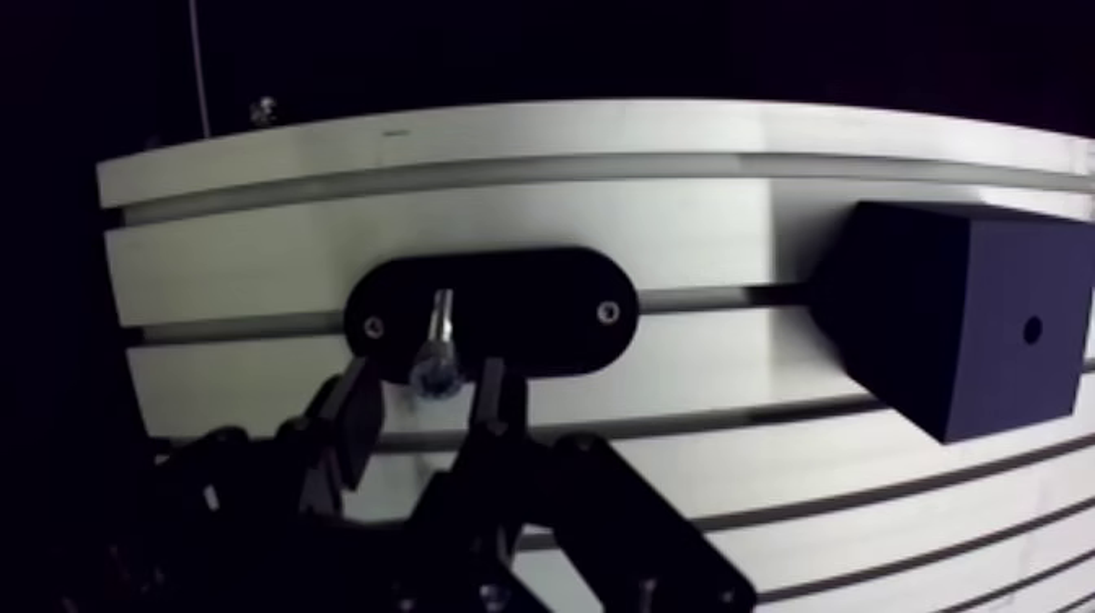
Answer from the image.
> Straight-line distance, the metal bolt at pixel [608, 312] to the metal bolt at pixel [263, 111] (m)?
0.147 m
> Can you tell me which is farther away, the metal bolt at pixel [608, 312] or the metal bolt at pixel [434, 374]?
The metal bolt at pixel [608, 312]
